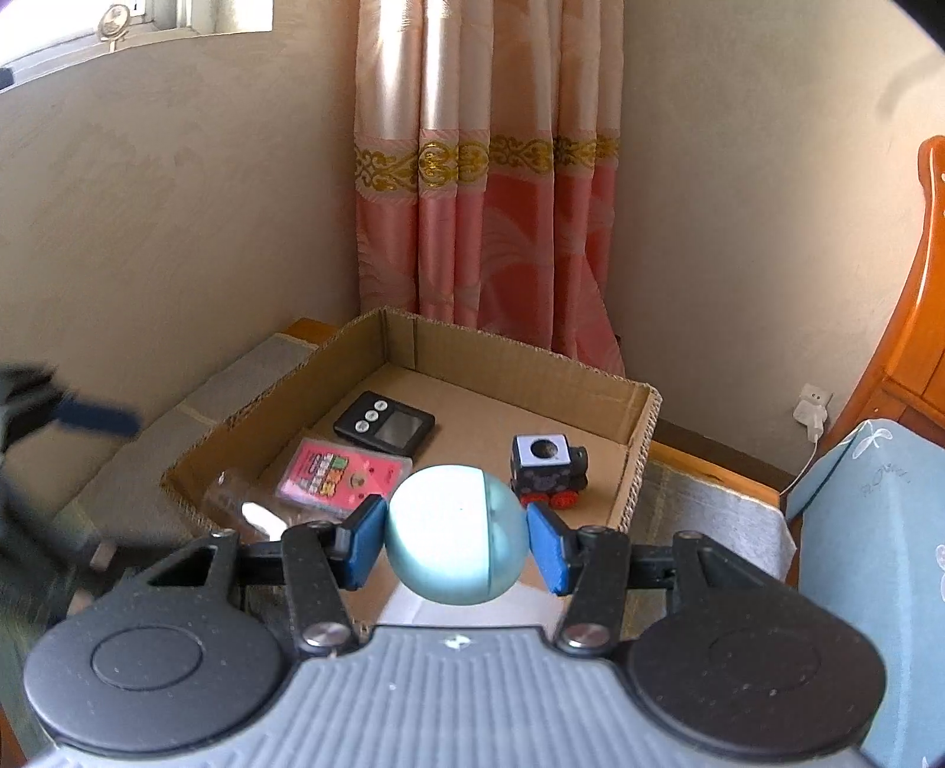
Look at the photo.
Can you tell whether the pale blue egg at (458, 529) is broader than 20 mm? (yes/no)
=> Yes.
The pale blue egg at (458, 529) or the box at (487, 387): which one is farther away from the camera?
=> The box.
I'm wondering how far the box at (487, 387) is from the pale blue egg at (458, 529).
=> 27.2 cm.
